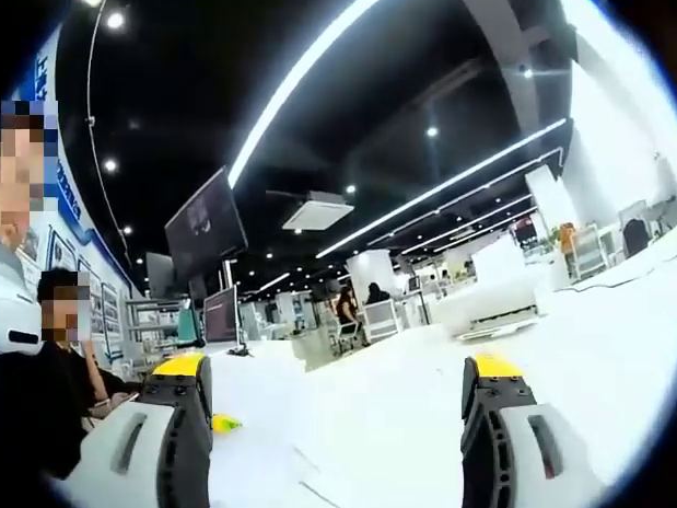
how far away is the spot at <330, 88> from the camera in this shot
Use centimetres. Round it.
189 centimetres
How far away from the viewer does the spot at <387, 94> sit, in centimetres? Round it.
207 centimetres
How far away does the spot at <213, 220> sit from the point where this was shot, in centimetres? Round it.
86 centimetres
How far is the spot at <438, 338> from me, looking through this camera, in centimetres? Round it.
77 centimetres
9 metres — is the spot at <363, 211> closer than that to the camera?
yes
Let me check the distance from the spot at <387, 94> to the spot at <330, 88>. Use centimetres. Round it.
65 centimetres
